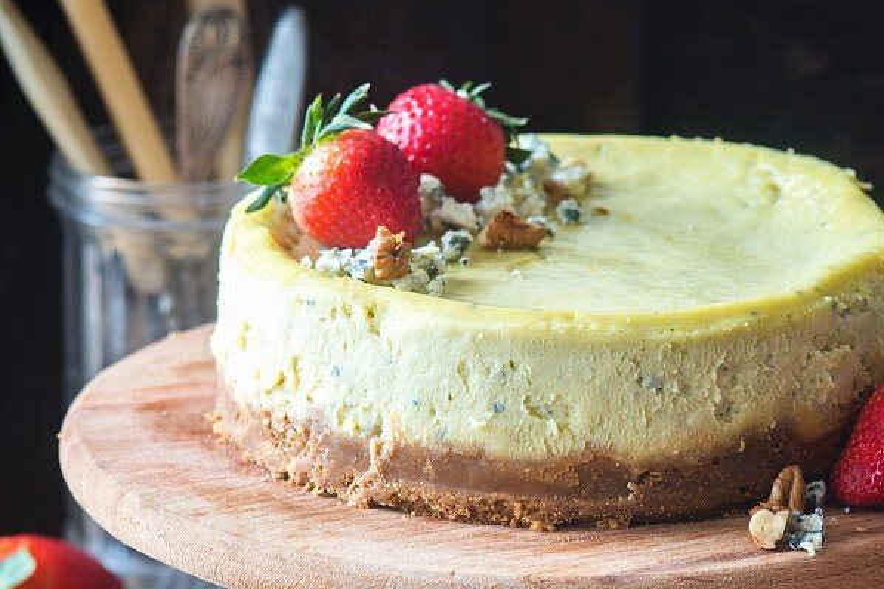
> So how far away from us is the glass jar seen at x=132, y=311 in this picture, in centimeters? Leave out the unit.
114
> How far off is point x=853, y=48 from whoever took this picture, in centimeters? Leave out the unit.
133
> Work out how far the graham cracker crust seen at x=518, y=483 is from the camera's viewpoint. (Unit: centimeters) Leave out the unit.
87
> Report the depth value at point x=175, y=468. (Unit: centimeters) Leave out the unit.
90
